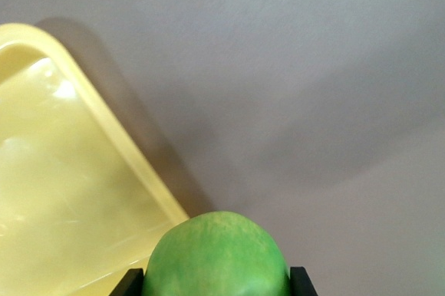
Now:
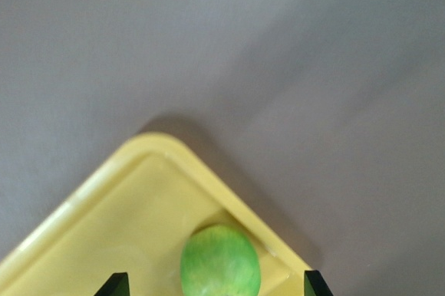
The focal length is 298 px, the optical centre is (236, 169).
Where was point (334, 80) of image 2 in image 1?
[257, 26]
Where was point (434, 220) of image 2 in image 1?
[353, 220]
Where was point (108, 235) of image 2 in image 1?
out of view
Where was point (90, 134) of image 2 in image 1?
out of view
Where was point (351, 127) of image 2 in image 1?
[271, 87]
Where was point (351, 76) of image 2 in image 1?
[278, 26]
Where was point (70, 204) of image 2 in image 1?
out of view
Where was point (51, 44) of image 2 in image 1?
out of view
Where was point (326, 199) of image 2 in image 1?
[234, 165]
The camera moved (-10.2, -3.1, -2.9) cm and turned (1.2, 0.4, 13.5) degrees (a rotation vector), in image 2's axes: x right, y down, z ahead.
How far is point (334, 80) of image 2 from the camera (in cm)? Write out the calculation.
Match in image 1: (257, 26)
Lens distortion: small
Corrected for the turn = (257, 26) rotated by (-1.2, -0.4, -13.5) degrees = (222, 33)
Disparity in x = 222 - 334 = -112 px
Pixels from centre = 222 - 236 = -14 px
Depth = (focal length * move right - pixels from centre * move ahead) / disparity = (298 * (-10.2) - (-14) * (-2.9)) / (-112) = (-3039.6 - 40.6) / (-112) = -3080.2 / (-112) = 27.5 cm
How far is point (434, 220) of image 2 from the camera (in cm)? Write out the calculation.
Match in image 1: (353, 220)
Lens distortion: small
Corrected for the turn = (353, 220) rotated by (-1.2, -0.4, -13.5) degrees = (360, 198)
Disparity in x = 360 - 434 = -74 px
Pixels from centre = 360 - 236 = 124 px
Depth = (focal length * move right - pixels from centre * move ahead) / disparity = (298 * (-10.2) - 124 * (-2.9)) / (-74) = (-3039.6 - (-359.6)) / (-74) = -2680 / (-74) = 36.2 cm
